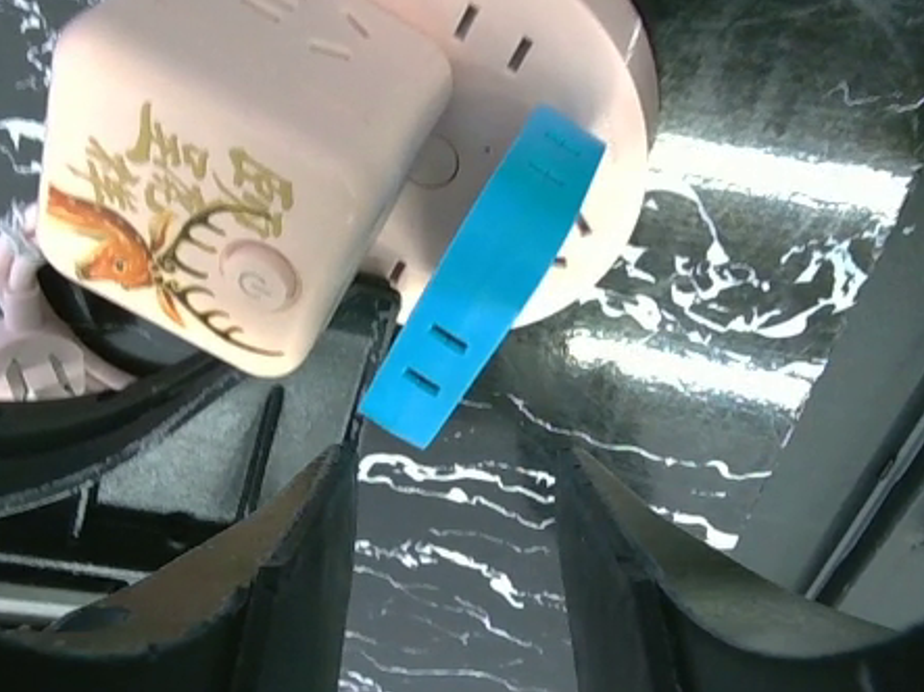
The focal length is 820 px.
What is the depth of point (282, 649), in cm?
8.9
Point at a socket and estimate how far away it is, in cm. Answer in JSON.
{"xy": [532, 21], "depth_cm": 16.3}
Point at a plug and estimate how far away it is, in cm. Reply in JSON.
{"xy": [245, 109], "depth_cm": 12.7}
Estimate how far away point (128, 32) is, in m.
0.12
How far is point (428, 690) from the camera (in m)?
0.42
